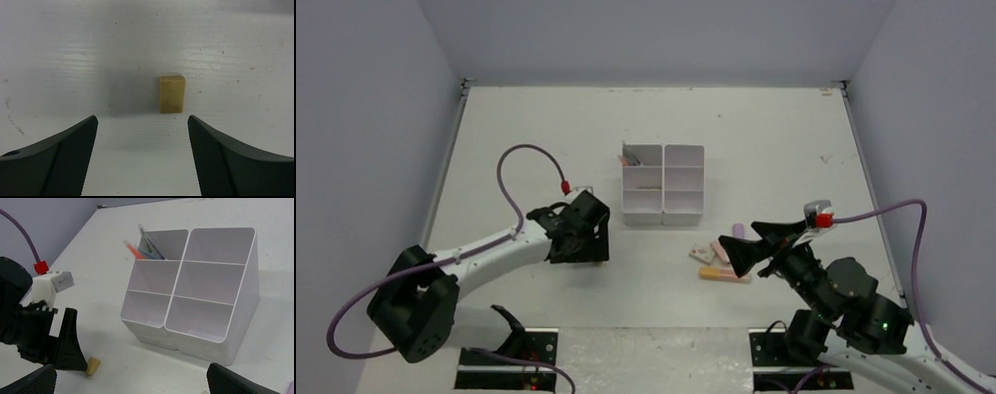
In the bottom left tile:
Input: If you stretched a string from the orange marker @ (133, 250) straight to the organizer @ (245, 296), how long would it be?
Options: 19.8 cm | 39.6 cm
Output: 19.8 cm
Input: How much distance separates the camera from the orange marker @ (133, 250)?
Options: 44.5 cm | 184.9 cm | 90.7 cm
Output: 44.5 cm
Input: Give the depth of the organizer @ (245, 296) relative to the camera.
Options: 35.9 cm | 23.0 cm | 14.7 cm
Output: 35.9 cm
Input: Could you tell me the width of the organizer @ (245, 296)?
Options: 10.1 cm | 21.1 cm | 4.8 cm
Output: 21.1 cm
